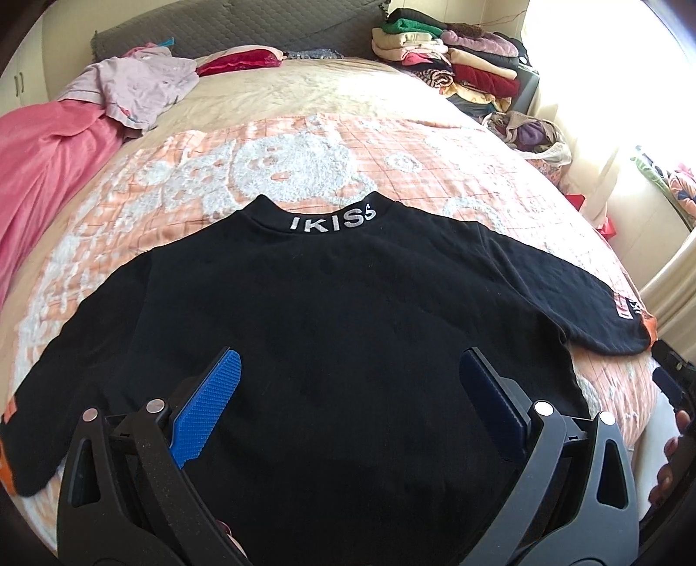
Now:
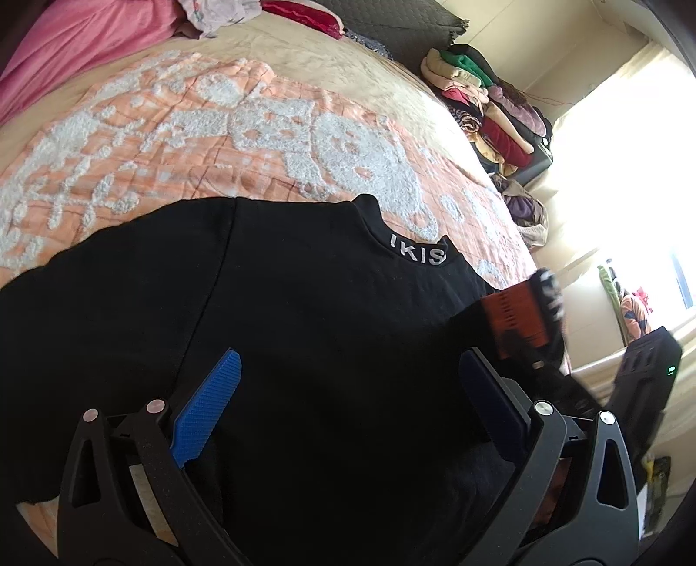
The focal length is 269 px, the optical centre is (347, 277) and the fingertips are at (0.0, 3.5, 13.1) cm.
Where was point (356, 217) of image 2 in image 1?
[246, 220]
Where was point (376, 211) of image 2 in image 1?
[270, 205]
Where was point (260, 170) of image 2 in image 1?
[180, 219]
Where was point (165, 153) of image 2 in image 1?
[120, 239]
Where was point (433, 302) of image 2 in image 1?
[355, 263]
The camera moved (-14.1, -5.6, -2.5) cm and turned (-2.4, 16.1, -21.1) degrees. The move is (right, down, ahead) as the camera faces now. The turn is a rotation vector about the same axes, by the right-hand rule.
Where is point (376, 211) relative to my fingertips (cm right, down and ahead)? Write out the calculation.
Same point in image 1: (270, 205)
Lens distortion: small
Corrected for the turn = (270, 205) rotated by (2.4, -16.1, 21.1) degrees = (218, 143)
Parallax in x = 218 − 376 = -158 px
Pixels from centre = 218 − 347 = -129 px
Depth = (focal length × move right − pixels from centre × move ahead) ÷ parallax = (269 × (-14.1) − (-129) × (-2.5)) ÷ (-158) = (-3792.9 − 322.5) ÷ (-158) = -4115.4 ÷ (-158) = 26.0 cm
Right of the camera ≈ 2.9 cm
Down from the camera ≈ -6.6 cm
From the fingertips = (right, down, depth) − fingertips = (2.9, -6.6, 26.0) − (0.0, 3.5, 13.1) = (2.9, -10.1, 12.9) cm
Is that point where the fingertips would close? no
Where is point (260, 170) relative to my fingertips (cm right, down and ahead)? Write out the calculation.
Same point in image 1: (180, 219)
Lens distortion: too large to triangulate
Depth ≈ 22.9 cm
Right of the camera ≈ -8.2 cm
Down from the camera ≈ -10.1 cm
From the fingertips = (right, down, depth) − fingertips = (-8.2, -10.1, 22.9) − (0.0, 3.5, 13.1) = (-8.2, -13.6, 9.8) cm
Is that point where the fingertips would close? no
